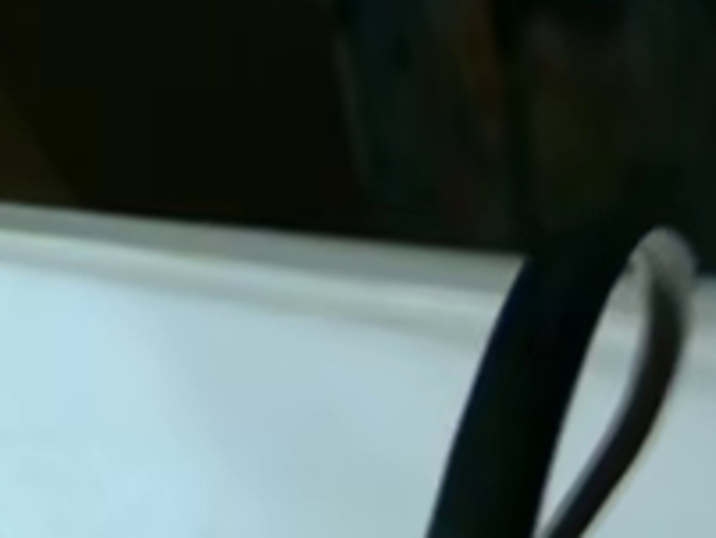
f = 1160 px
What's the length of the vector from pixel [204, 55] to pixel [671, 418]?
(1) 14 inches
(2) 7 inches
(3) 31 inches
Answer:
(1) 14 inches
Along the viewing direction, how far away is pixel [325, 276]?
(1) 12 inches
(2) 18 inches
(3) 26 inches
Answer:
(3) 26 inches
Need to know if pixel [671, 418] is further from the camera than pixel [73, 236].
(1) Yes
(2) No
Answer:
(2) No
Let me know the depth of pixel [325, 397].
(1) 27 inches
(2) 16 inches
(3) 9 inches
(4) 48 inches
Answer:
(1) 27 inches
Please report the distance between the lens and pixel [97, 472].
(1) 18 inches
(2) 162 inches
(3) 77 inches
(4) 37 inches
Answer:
(4) 37 inches
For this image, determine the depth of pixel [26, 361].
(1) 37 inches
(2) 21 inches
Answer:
(1) 37 inches
